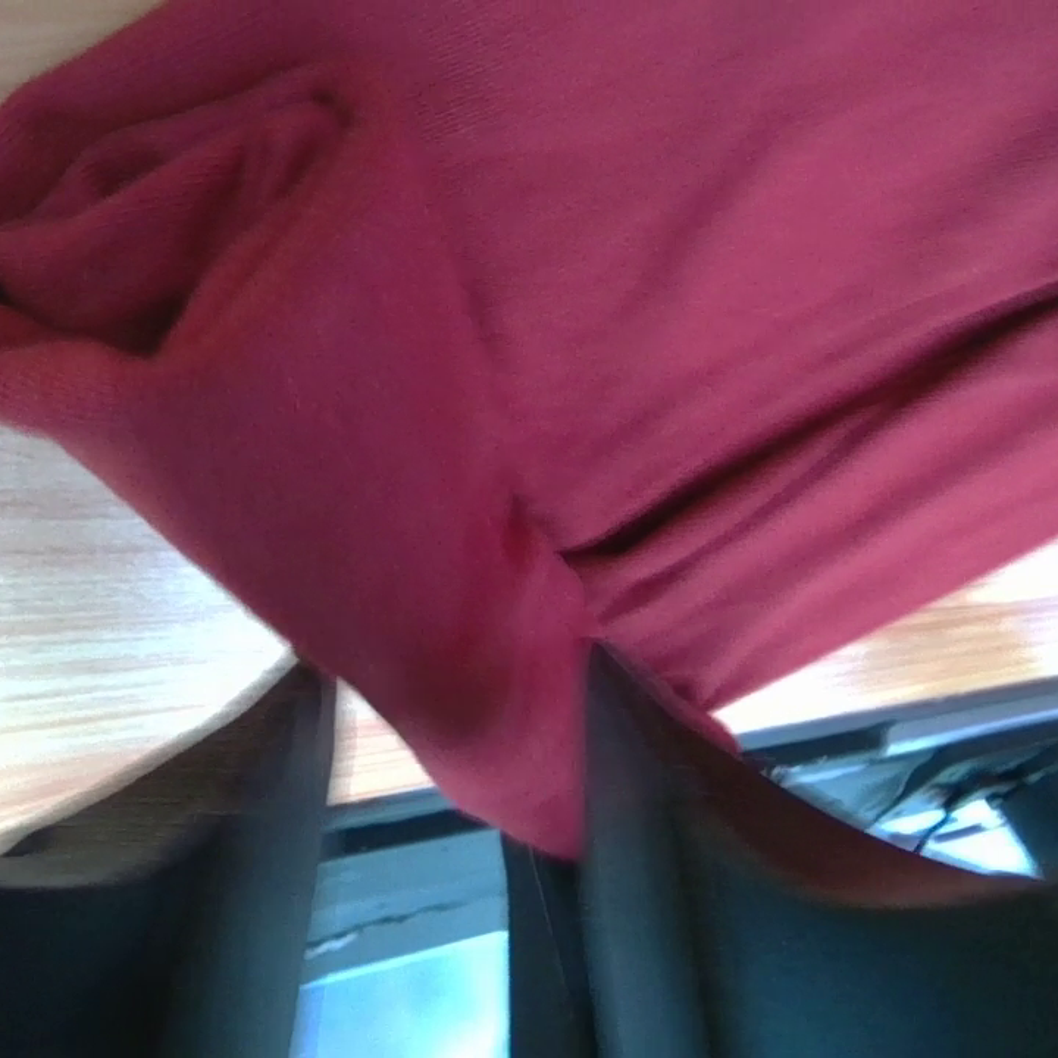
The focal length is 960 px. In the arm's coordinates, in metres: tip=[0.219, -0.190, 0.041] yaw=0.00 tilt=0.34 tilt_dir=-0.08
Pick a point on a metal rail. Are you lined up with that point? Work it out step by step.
Metal rail: at (926, 717)
Spot straight below the gripper: (441, 607)
Gap right in the image ≈ 0.220 m
Gap up in the image ≈ -0.228 m
Image right, in the arm's axes = (cos(yaw), sin(yaw)) = (cos(0.00), sin(0.00)) = (1.000, 0.000)
Image up, in the arm's axes = (-sin(yaw), cos(yaw)) = (0.000, 1.000)
Move = gap right × image right + gap up × image up = 0.220 × (1.000, 0.000) + (-0.228) × (0.000, 1.000) = (0.220, -0.228) m
Target = tip + move = (0.219, -0.190) + (0.220, -0.228) = (0.439, -0.418) m
Length of the move = √(0.220² + (-0.228)²) = 0.317 m
Lined up (within 0.02 m)? 0.317 ≥ 0.02, so no
